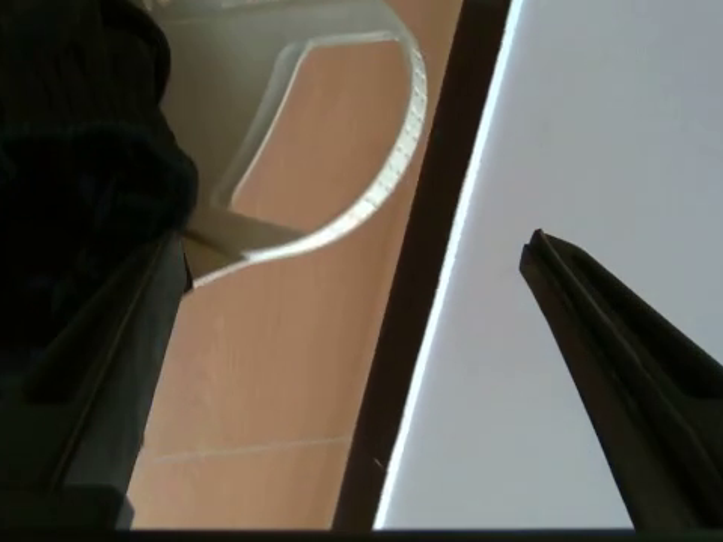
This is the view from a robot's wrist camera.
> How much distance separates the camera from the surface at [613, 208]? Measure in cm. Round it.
60 cm
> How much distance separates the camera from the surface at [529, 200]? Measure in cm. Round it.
68 cm
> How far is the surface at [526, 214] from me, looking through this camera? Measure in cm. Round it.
68 cm
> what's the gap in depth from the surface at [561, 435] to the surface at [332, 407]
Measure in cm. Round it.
21 cm
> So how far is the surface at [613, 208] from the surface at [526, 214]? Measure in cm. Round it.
11 cm
